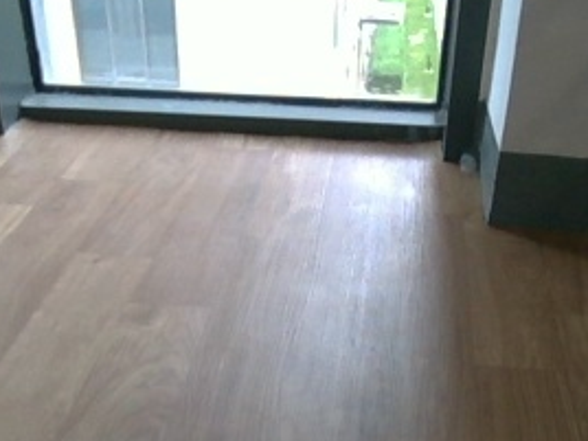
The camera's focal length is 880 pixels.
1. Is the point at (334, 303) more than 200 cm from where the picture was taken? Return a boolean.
False
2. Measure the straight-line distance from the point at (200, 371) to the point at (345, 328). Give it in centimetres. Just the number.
18.5
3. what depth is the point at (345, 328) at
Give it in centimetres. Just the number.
103.3
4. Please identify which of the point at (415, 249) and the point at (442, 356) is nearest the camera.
point at (442, 356)
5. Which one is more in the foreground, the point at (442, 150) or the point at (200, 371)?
point at (200, 371)
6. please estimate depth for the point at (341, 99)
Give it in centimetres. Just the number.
176.5
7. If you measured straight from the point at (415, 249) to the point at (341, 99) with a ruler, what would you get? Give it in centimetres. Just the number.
62.2
